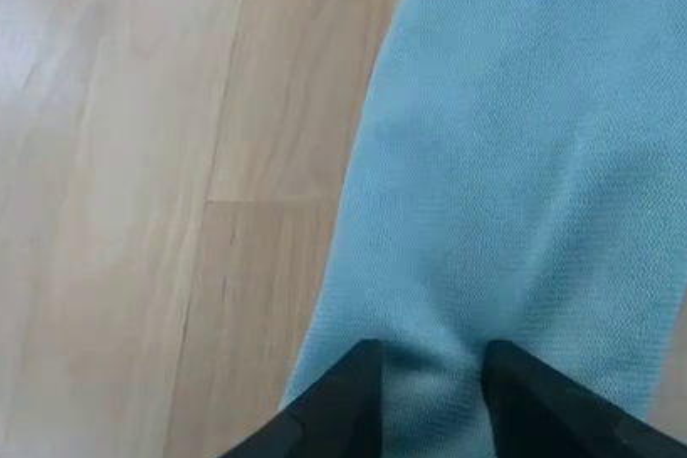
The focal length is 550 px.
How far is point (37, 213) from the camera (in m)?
0.157
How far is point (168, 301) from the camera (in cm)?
14.0
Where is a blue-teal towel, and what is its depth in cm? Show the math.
Pixel: (565, 88)
Endpoints: (338, 217), (678, 309)
Size in the image = √((678 − 338)² + (309 − 217)²) = 352 px
True size ≈ 7.3 cm
Distance from the camera = focal length × true size ÷ size in the image = 550 × 7.3 ÷ 352 = 11.4 cm
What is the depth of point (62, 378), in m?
0.141
